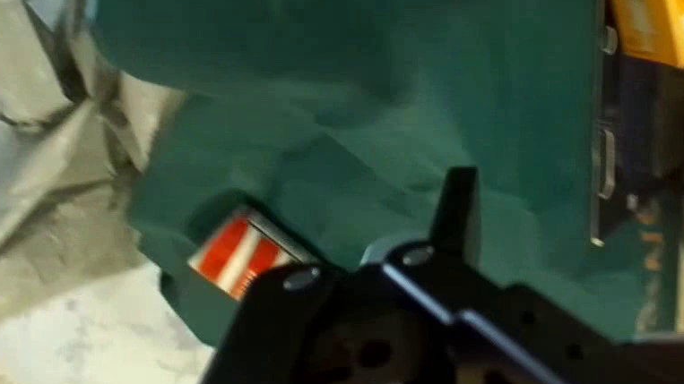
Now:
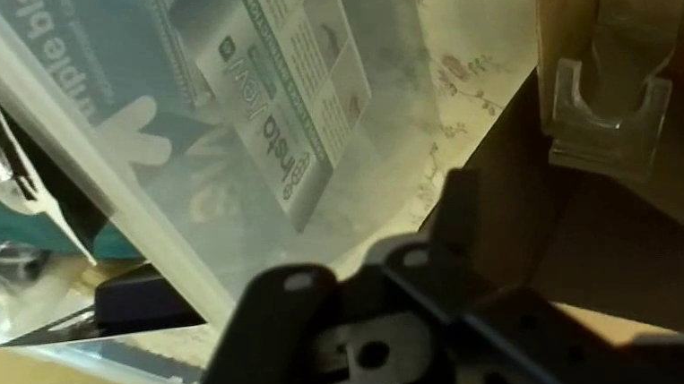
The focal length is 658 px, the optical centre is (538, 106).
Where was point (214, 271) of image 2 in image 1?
out of view
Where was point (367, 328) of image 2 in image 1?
on the gripper
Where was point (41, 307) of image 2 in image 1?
out of view
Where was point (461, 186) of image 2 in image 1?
on the gripper
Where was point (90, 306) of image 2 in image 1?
out of view
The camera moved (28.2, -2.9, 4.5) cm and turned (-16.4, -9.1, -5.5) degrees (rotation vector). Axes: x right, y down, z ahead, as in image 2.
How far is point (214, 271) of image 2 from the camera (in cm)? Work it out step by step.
In image 1: out of view, so can't triangulate
Depth by eye: about 27.1 cm
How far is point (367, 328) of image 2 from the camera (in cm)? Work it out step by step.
In image 1: it moves with the camera, so can't triangulate
Depth by eye: about 11.0 cm
